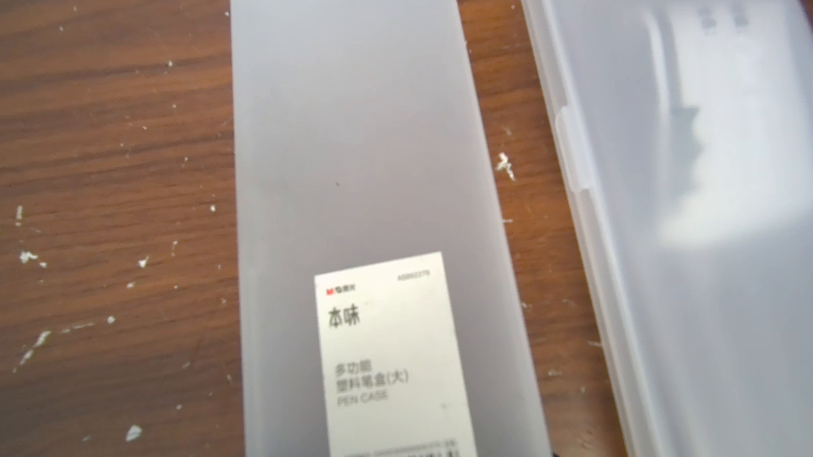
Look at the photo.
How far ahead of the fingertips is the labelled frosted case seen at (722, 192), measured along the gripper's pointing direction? About 3.3 centimeters.
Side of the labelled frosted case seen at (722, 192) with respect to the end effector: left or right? Going by the photo, right.
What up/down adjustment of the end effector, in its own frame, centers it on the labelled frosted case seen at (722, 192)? Move 6.3 centimeters up.
